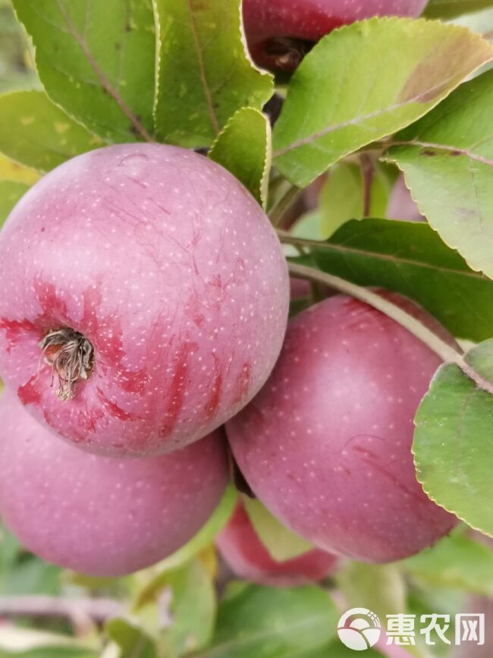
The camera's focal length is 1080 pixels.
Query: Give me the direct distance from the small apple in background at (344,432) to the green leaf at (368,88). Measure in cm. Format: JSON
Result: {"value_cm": 8.7}
